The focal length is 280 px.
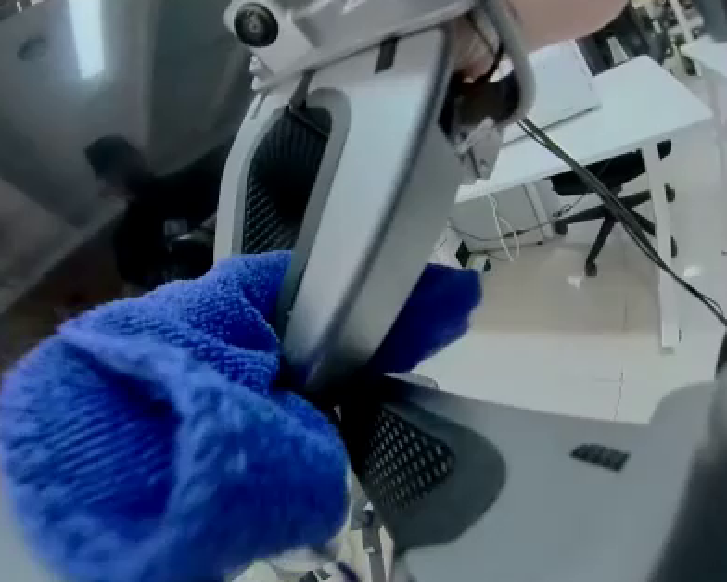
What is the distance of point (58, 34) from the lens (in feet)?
0.472

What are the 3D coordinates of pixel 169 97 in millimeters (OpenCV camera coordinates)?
(-292, -307, 301)

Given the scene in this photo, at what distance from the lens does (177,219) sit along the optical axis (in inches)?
13.28

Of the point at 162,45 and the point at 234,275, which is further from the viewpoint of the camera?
the point at 162,45

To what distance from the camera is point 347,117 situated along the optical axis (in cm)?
7.0

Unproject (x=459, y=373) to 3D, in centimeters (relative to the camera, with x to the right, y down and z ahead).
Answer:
(43.9, 37.6, 131.6)

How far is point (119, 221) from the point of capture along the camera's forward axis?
0.278m

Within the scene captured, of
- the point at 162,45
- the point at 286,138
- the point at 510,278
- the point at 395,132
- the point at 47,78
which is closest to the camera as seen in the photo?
the point at 395,132

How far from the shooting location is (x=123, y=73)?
0.241 m

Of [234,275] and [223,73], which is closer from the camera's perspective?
[234,275]

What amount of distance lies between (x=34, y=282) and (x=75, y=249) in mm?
75

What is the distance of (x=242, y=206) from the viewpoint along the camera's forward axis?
0.335ft

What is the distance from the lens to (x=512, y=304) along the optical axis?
143.6cm

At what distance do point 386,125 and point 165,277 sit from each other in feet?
1.287

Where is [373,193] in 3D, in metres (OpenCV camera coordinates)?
(0.003, -0.023, 0.064)

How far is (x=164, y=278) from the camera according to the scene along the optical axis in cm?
32.9

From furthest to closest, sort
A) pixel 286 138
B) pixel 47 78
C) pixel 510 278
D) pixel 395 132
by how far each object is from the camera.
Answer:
pixel 510 278, pixel 47 78, pixel 286 138, pixel 395 132

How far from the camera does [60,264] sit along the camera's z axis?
22.7cm

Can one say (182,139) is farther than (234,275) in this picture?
Yes

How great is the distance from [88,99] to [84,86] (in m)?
0.026

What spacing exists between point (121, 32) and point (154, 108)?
0.173 meters

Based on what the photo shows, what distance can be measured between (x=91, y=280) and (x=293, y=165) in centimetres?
36.7

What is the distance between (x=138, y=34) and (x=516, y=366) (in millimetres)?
1571
